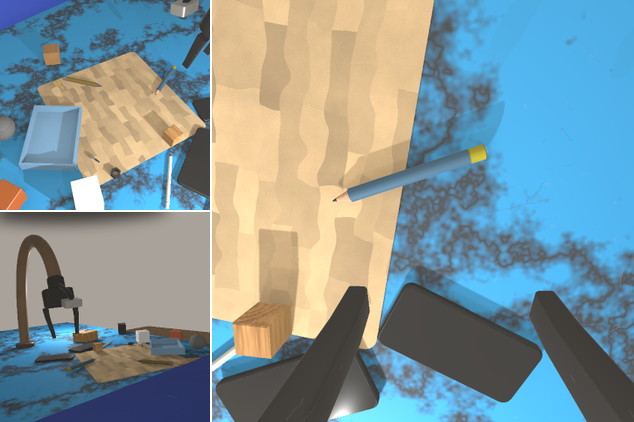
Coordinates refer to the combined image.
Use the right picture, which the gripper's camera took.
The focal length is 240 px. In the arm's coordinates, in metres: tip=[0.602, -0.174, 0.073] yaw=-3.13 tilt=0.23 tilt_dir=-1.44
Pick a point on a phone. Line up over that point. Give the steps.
Phone: at (458, 343)
Spot straight below the gripper: (443, 235)
Offset right in the image ≈ 0.016 m
Offset up in the image ≈ -0.098 m
Image right, in the arm's axes = (cos(yaw), sin(yaw)) = (cos(-3.13), sin(-3.13)) = (-1.000, -0.012)
Image up, in the arm's axes = (-sin(yaw), cos(yaw)) = (0.012, -1.000)
Move = offset right × image right + offset up × image up = 0.016 × (-1.000, -0.012) + (-0.098) × (0.012, -1.000) = (-0.017, 0.098) m
Goal = tip + move = (0.602, -0.174) + (-0.017, 0.098) = (0.585, -0.076) m
Distance to move = √((-0.017)² + 0.098²) = 0.099 m
Lined up before moving (within 0.02 m)? 0.099 ≥ 0.02, so no
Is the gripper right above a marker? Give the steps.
Marker: at (414, 174)
Spot straight below the gripper: (443, 235)
Offset right in the image ≈ -0.023 m
Offset up in the image ≈ 0.051 m
Image right, in the arm's axes = (cos(yaw), sin(yaw)) = (cos(-3.13), sin(-3.13)) = (-1.000, -0.012)
Image up, in the arm's axes = (-sin(yaw), cos(yaw)) = (0.012, -1.000)
Move = offset right × image right + offset up × image up = -0.023 × (-1.000, -0.012) + 0.051 × (0.012, -1.000) = (0.024, -0.051) m
Goal = tip + move = (0.602, -0.174) + (0.024, -0.051) = (0.626, -0.225) m
Distance to move = √(0.024² + (-0.051)²) = 0.056 m
Lined up (within 0.02 m)? 0.056 ≥ 0.02, so no
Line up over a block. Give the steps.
Block: at (262, 330)
Spot straight below the gripper: (443, 235)
Offset right in the image ≈ -0.145 m
Offset up in the image ≈ -0.074 m
Image right, in the arm's axes = (cos(yaw), sin(yaw)) = (cos(-3.13), sin(-3.13)) = (-1.000, -0.012)
Image up, in the arm's axes = (-sin(yaw), cos(yaw)) = (0.012, -1.000)
Move = offset right × image right + offset up × image up = -0.145 × (-1.000, -0.012) + (-0.074) × (0.012, -1.000) = (0.144, 0.076) m
Goal = tip + move = (0.602, -0.174) + (0.144, 0.076) = (0.746, -0.098) m
Distance to move = √(0.144² + 0.076²) = 0.163 m
Lined up before moving (within 0.02 m)? 0.163 ≥ 0.02, so no
